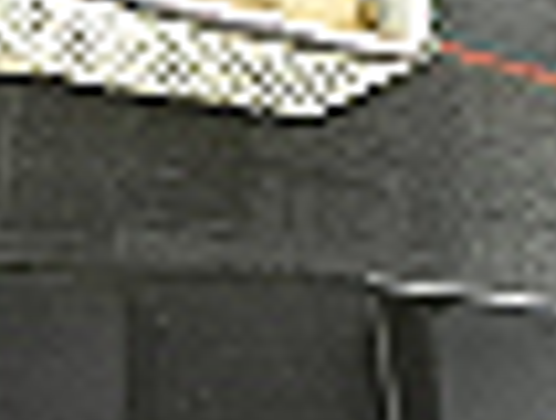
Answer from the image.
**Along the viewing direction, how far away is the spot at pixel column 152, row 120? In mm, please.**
800 mm

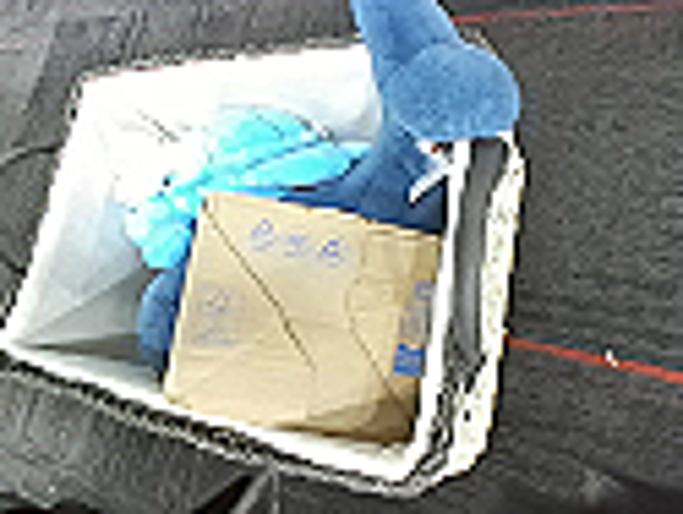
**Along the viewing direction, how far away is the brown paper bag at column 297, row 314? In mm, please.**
292 mm

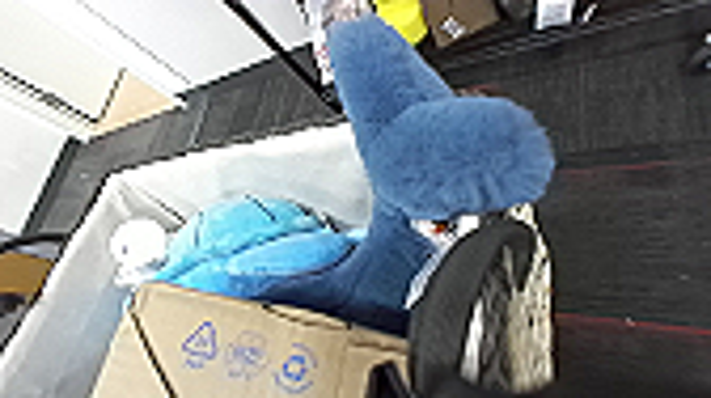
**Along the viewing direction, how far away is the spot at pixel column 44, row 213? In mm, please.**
2610 mm

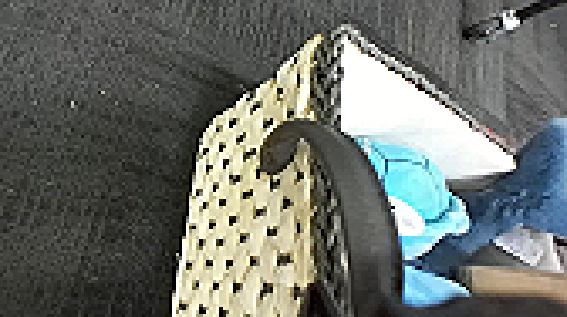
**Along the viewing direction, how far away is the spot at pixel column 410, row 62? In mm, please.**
607 mm

